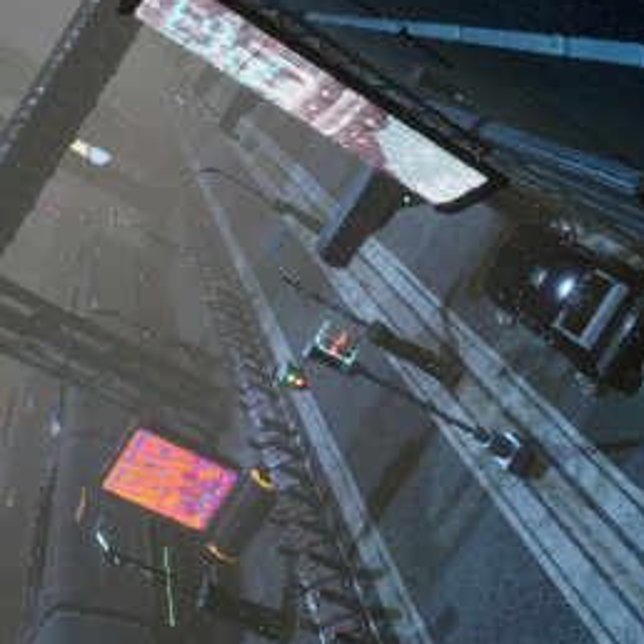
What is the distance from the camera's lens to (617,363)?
1386 centimetres

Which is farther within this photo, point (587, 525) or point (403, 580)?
point (403, 580)

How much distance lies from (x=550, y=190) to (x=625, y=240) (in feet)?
13.6

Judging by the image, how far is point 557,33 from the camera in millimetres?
4215

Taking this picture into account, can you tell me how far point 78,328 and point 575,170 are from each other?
24.2m

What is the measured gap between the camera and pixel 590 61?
4.39 m

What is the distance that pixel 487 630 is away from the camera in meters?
16.3

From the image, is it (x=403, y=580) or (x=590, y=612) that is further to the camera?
(x=403, y=580)

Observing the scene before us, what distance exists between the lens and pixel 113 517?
29.5 metres

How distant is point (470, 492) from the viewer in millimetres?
18185

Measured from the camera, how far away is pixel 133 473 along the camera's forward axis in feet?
100

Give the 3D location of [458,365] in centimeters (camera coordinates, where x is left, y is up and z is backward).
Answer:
(-325, -84, -2032)

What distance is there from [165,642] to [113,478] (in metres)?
8.50

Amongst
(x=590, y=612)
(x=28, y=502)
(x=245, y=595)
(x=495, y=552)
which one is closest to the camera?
(x=590, y=612)

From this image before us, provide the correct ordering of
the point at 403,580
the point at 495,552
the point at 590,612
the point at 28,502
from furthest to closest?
the point at 28,502 → the point at 403,580 → the point at 495,552 → the point at 590,612

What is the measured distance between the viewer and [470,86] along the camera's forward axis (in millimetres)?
9270

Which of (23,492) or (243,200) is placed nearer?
(23,492)

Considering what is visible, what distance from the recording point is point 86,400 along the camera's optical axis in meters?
32.8

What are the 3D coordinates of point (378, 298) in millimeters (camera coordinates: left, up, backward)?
(-1675, 953, -25203)

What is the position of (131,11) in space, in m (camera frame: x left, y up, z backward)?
(2.93, 4.75, -11.35)

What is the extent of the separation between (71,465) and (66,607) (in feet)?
25.9

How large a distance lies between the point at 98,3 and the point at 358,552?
1707 centimetres

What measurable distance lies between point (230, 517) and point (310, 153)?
1812 cm
